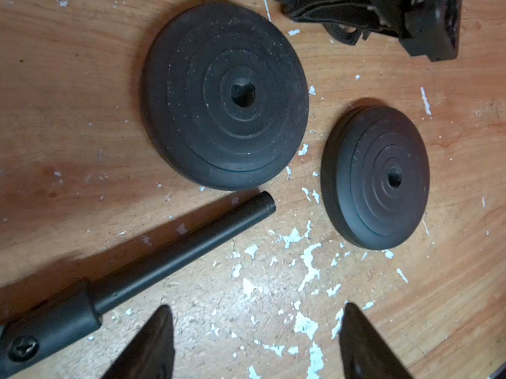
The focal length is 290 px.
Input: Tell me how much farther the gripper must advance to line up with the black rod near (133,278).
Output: Depth-wise, along the approach, the black rod near (133,278) lies in front of the fingers by 0.044 metres.
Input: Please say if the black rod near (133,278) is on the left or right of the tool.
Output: The side of the gripper that the black rod near (133,278) is on is the left.
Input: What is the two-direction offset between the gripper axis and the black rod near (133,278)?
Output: Aligning the claw with the black rod near (133,278) in the gripper's frame takes 0.064 metres to the left and 0.033 metres down.
